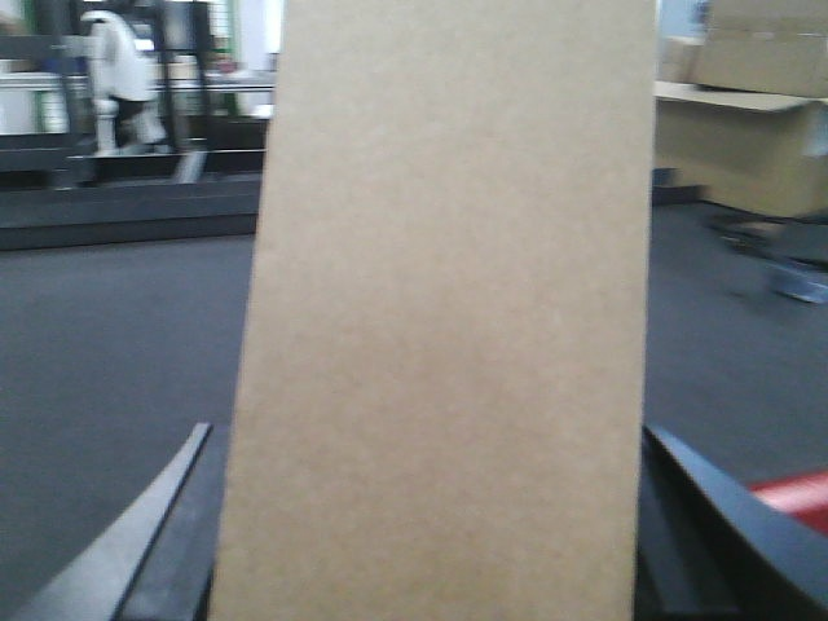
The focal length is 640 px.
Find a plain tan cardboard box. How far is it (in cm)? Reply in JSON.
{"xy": [446, 312], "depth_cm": 10.7}
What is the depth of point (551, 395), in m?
0.101
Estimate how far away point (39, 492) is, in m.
0.573
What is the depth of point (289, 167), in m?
0.096
